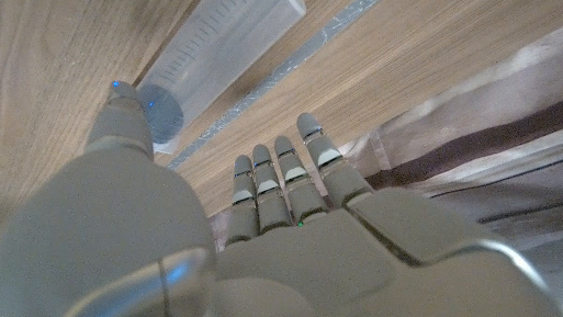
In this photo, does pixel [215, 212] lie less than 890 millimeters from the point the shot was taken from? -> Yes
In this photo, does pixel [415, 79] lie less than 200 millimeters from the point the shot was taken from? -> No
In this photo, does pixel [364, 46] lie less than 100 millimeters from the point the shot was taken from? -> No
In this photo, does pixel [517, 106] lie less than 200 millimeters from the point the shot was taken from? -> No
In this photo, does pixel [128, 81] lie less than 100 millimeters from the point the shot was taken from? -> No
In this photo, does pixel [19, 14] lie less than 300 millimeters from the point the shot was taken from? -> Yes
